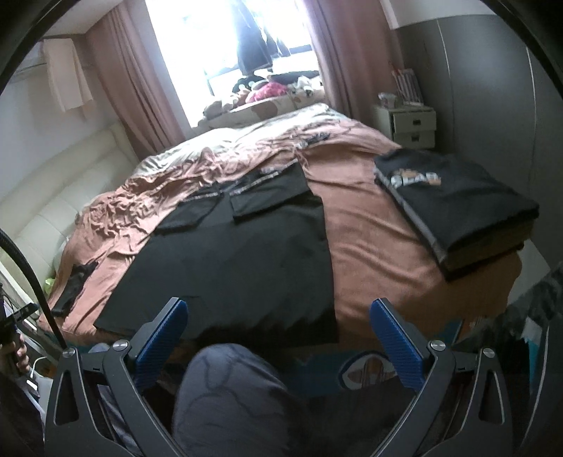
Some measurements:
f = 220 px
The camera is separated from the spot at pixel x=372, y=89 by 141 cm.
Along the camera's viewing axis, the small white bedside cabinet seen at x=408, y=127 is 125 cm out.
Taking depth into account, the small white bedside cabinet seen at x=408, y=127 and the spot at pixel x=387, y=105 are 25 cm apart.
